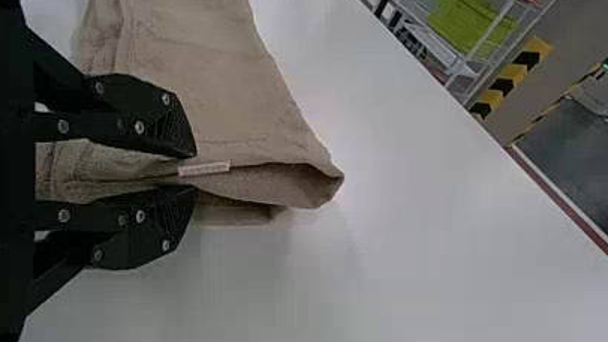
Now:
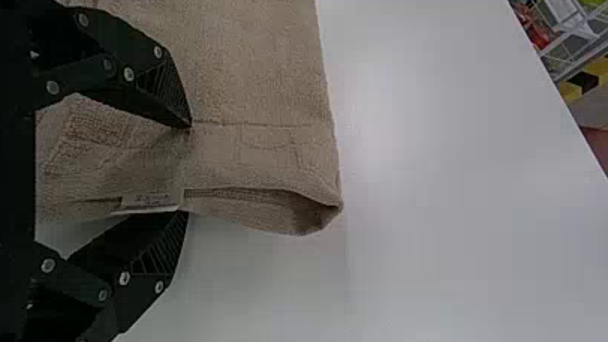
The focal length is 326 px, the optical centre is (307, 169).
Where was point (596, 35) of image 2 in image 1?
[477, 73]
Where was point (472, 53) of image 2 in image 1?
[387, 79]
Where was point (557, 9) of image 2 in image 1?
[443, 57]
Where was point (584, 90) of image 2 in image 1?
[483, 116]
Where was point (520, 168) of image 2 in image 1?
[443, 150]
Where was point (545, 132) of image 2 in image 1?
[454, 126]
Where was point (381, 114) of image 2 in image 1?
[333, 122]
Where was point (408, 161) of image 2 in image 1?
[361, 150]
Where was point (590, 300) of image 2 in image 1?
[517, 229]
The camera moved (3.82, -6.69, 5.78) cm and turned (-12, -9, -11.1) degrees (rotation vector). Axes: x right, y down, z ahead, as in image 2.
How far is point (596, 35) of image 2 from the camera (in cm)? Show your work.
Match in image 1: (477, 73)
Lens distortion: small
With the camera's turn undone = (477, 73) rotated by (12, 9, 11.1) degrees = (594, 26)
Shift in y = 26 − 35 = -9 px, too small to triangulate
Estimated depth ≈ 152.6 cm
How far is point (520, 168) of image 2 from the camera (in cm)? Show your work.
Match in image 1: (443, 150)
Lens distortion: small
With the camera's turn undone = (443, 150) rotated by (12, 9, 11.1) degrees = (521, 111)
Shift in y = 111 − 168 = -57 px
Pixels from centre = 111 − 169 = -58 px
Depth = (focal length × move down − pixels from centre × move ahead) ÷ shift = (326 × (-6.69) − (-58) × 5.78) ÷ (-57) = (-2180.94 − (-335.24)) ÷ (-57) = -1845.7 ÷ (-57) = 32.4 cm
